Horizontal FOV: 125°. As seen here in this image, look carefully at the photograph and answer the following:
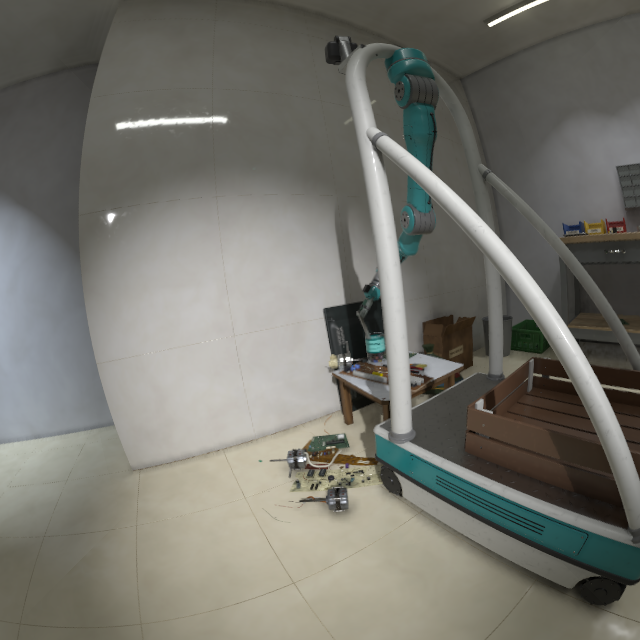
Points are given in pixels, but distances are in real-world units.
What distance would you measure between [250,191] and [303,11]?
154.4 centimetres

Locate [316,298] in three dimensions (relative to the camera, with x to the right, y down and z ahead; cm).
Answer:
(-1.6, -10.1, 137.4)

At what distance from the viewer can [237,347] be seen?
3.954 ft

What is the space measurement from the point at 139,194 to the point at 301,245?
2.491 ft

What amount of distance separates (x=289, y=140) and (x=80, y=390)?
73.18 inches

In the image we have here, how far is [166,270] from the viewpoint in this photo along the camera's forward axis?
3.425 feet

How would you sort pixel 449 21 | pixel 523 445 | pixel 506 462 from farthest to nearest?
pixel 449 21, pixel 506 462, pixel 523 445

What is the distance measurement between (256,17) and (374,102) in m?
0.957

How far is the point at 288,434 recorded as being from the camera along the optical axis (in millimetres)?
1283

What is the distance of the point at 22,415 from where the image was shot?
1108 mm

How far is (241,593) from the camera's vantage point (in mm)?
461

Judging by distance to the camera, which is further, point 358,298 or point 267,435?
point 358,298

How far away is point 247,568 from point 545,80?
11.211 feet

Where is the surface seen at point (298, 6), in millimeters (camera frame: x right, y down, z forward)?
(-144, -2098, 1150)

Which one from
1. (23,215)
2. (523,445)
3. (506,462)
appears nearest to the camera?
(523,445)

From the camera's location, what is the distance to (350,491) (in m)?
0.839

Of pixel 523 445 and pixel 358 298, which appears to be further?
pixel 358 298

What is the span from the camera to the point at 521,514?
1.253 ft

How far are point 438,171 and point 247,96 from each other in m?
1.370

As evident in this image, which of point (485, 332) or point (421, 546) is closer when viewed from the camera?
point (421, 546)

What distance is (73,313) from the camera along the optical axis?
1.310 metres

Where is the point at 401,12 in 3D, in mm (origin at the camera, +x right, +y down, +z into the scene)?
(584, -2203, 1207)

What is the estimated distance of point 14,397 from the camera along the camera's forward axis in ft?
3.554
